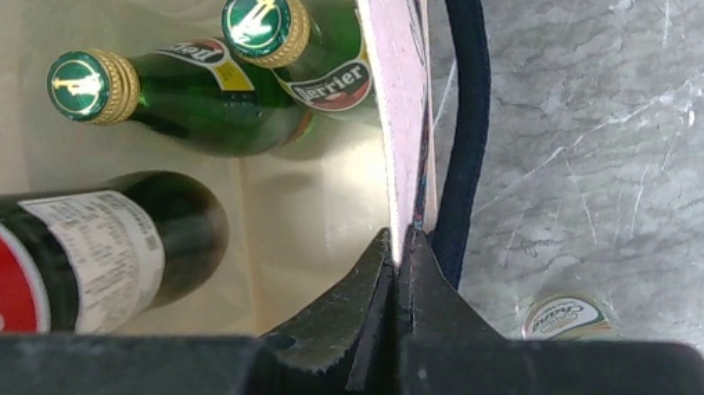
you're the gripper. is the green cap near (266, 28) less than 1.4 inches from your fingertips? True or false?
false

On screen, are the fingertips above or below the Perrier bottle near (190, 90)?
below

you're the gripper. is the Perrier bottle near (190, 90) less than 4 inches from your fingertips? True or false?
false

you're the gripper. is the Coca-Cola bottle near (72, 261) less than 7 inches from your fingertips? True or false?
true

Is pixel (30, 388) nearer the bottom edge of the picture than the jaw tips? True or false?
true

